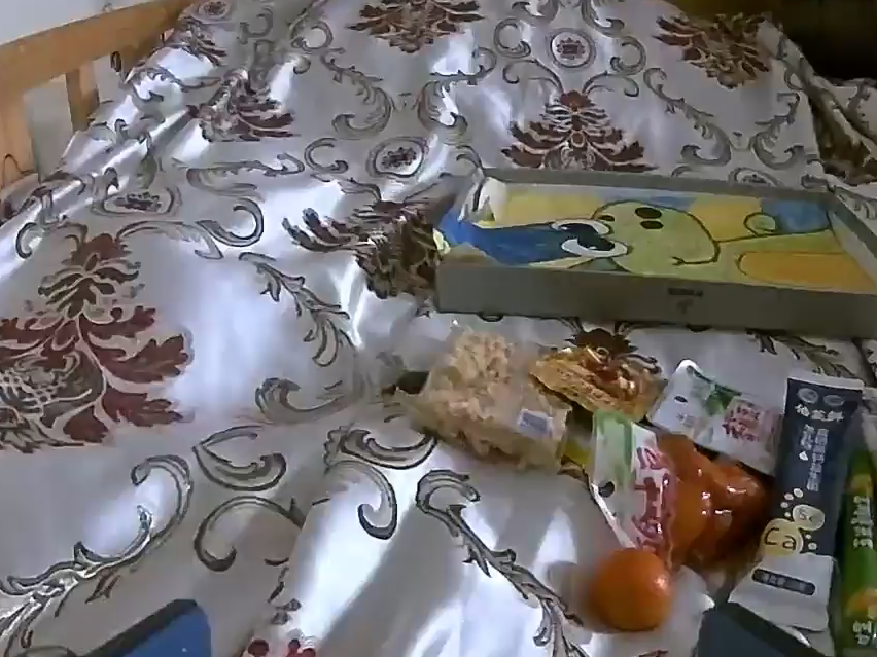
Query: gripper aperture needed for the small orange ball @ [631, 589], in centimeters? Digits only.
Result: 3.5
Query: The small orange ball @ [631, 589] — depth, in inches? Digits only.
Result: 11.6
